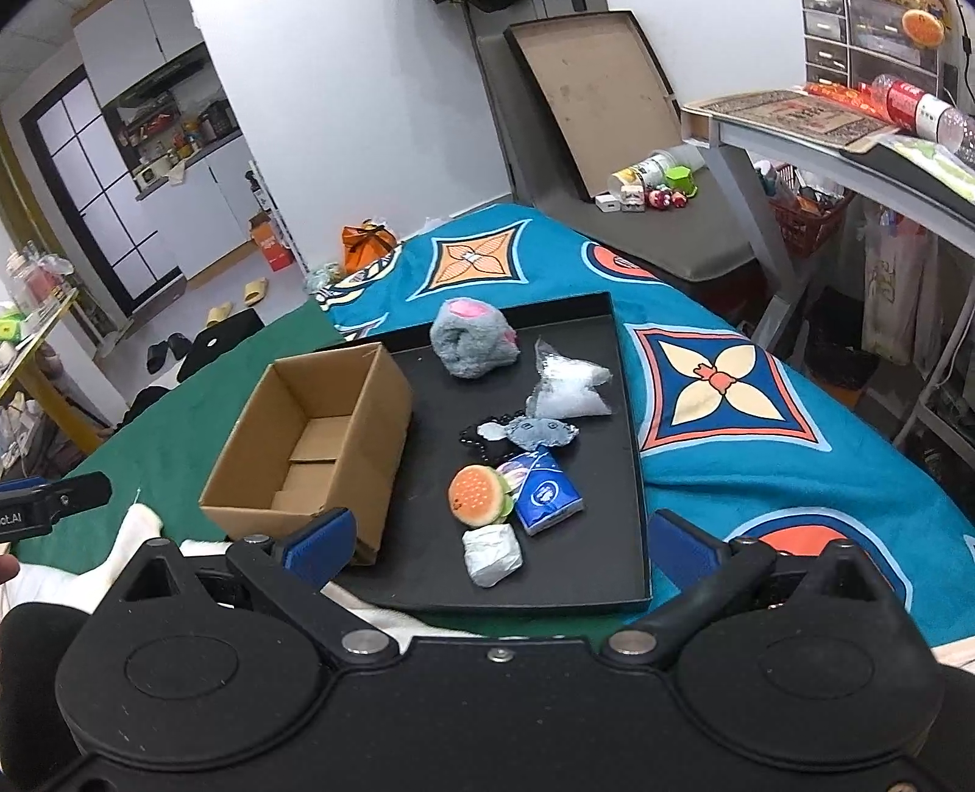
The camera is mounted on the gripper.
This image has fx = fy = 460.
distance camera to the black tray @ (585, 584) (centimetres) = 32
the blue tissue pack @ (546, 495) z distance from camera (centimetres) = 36
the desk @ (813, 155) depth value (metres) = 0.28
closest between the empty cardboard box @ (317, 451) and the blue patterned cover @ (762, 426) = blue patterned cover
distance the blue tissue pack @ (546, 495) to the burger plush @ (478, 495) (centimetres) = 6
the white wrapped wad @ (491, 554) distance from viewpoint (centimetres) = 33
